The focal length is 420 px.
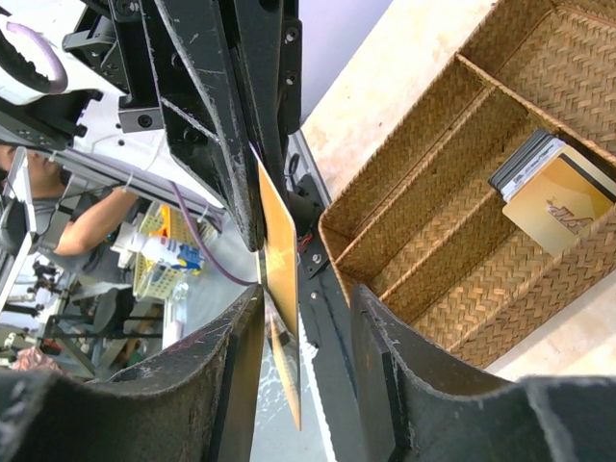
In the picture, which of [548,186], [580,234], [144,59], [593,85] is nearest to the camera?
[144,59]

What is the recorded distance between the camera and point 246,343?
105mm

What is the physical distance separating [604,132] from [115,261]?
171.1 centimetres

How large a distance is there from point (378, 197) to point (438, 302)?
165 millimetres

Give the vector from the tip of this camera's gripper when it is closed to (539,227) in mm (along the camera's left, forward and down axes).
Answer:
(-172, 154, -24)

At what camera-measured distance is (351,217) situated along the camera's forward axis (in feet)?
1.76

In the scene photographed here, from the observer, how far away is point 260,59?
134 mm

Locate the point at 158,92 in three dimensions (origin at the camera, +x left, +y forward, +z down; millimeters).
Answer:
(59, 164, -54)

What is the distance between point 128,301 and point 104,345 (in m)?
0.89

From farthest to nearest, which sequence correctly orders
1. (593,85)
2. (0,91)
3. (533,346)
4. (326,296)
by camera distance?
1. (326,296)
2. (0,91)
3. (593,85)
4. (533,346)

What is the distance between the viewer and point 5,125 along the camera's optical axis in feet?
1.42

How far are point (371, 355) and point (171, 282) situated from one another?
1014 millimetres

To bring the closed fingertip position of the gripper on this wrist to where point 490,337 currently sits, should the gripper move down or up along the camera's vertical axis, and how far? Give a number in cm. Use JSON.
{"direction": "down", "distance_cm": 6.1}

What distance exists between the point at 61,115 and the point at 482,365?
0.49m

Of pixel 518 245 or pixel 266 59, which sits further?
pixel 518 245

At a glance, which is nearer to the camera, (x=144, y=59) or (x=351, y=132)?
(x=144, y=59)

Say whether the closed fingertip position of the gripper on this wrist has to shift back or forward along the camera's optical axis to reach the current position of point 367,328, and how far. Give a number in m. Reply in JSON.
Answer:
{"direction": "back", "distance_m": 0.048}

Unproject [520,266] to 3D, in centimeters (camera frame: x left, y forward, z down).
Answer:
(-18.6, 35.8, 3.1)

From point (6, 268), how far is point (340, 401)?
27.76 inches

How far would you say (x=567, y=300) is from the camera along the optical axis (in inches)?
11.99

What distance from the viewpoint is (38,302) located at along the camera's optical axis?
111.95 inches

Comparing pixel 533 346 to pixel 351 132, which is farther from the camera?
pixel 351 132

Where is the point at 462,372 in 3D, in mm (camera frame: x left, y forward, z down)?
(-27, 73, 25)

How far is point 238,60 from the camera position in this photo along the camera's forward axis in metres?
0.13

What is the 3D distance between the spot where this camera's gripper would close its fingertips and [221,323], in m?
0.05

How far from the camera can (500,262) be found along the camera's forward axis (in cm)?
37.5

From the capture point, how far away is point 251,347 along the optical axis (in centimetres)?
11.2
